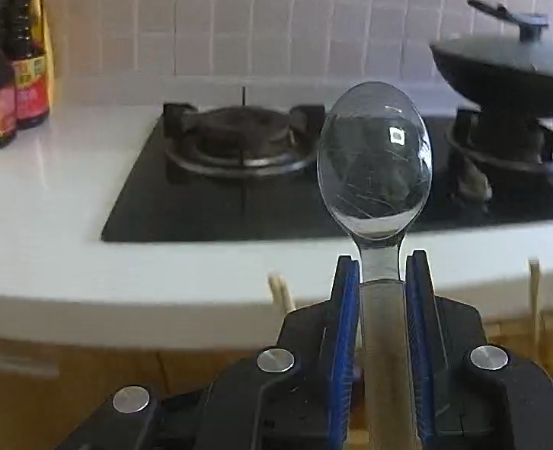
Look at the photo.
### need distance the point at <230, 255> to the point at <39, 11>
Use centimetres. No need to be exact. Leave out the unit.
60

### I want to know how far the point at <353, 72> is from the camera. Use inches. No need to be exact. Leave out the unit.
35

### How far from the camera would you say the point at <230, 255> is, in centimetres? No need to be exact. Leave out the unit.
42

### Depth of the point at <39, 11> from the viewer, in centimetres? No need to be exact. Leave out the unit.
68

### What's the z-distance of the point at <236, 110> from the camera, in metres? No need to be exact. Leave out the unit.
0.66

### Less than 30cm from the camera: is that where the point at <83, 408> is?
no

